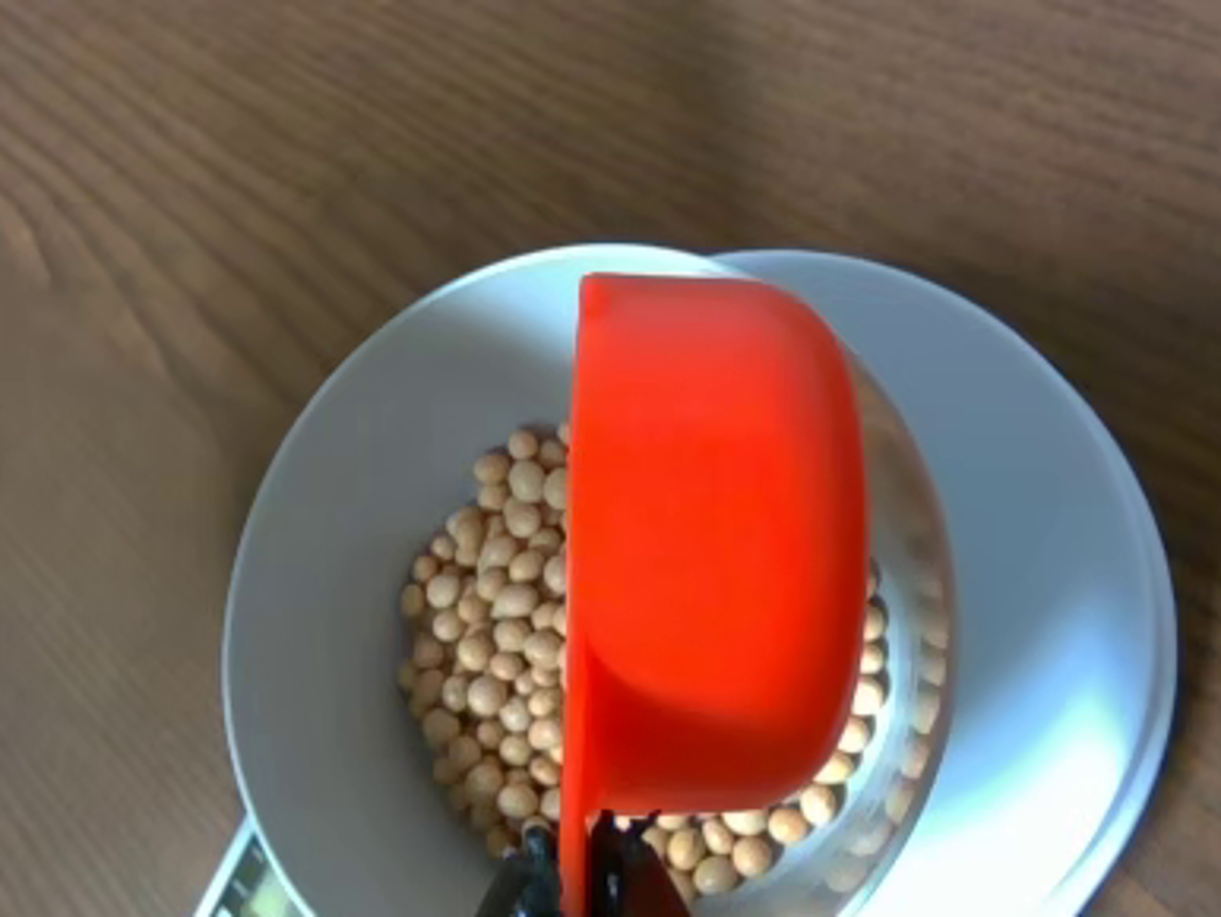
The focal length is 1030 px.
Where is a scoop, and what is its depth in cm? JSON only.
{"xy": [719, 501], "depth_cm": 9.3}
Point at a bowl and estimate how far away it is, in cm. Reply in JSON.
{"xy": [457, 374], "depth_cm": 18.3}
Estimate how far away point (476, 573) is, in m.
0.20
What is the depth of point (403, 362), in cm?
17.9
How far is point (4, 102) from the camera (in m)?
0.38
